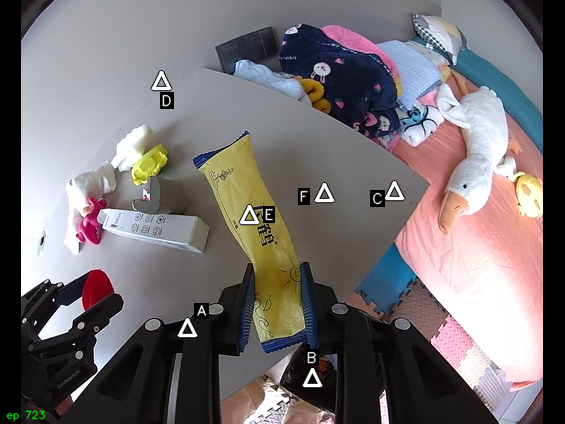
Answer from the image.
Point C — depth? 18.6 cm
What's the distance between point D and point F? 42.4 cm
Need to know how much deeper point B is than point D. 31.3 cm
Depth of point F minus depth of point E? 7.0 cm
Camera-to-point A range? 6.2 cm
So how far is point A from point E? 7.5 cm
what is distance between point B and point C 82.6 cm
